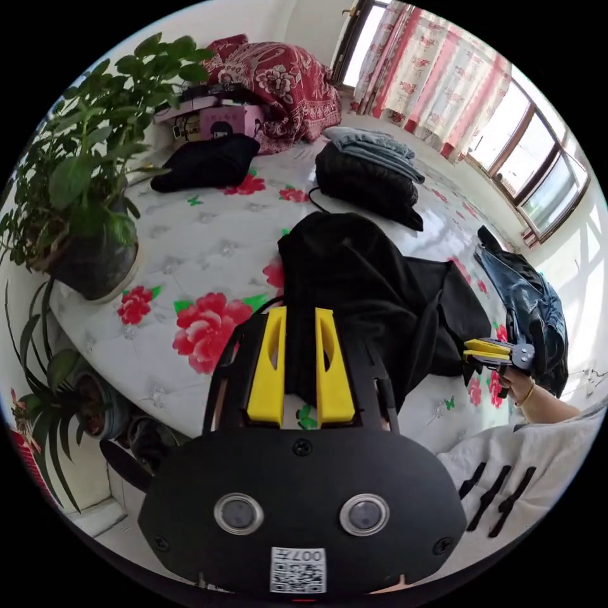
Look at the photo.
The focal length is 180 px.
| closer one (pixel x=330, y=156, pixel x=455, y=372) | Pixel x=455, y=372. |
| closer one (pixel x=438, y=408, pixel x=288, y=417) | Pixel x=288, y=417. |
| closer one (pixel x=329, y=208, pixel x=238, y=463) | Pixel x=238, y=463. |
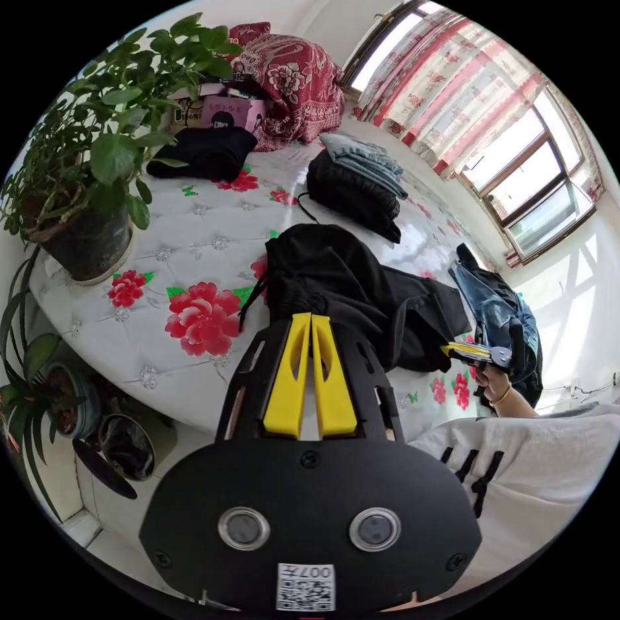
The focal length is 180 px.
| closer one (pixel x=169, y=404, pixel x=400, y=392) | Pixel x=169, y=404. |
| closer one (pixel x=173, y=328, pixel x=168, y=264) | Pixel x=173, y=328. |
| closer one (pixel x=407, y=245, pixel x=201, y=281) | Pixel x=201, y=281. |
